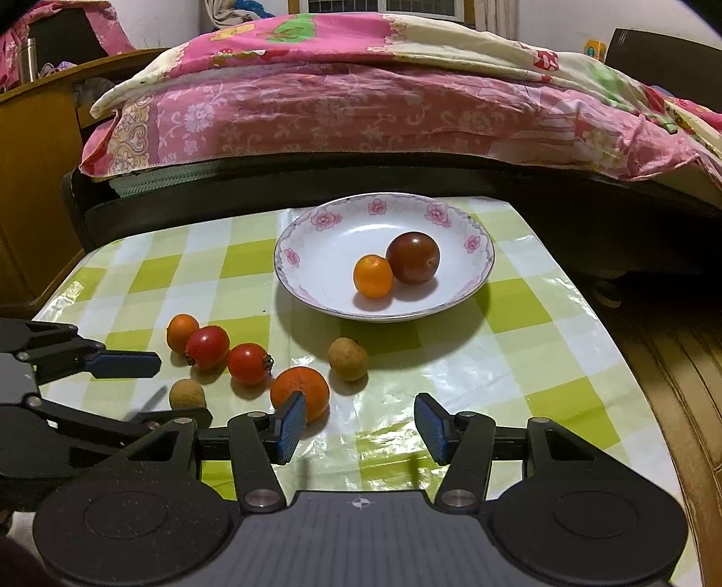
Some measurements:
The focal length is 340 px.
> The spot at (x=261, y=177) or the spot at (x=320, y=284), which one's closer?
The spot at (x=320, y=284).
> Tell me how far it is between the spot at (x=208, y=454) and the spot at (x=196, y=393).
0.129 m.
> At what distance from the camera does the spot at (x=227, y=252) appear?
0.333 m.
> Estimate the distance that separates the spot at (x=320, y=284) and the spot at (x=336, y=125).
0.197 m.
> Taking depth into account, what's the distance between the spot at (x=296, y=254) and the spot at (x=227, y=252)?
0.099 m.
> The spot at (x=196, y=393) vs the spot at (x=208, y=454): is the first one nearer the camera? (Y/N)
N.
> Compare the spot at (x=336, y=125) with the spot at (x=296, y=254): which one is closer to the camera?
The spot at (x=296, y=254).
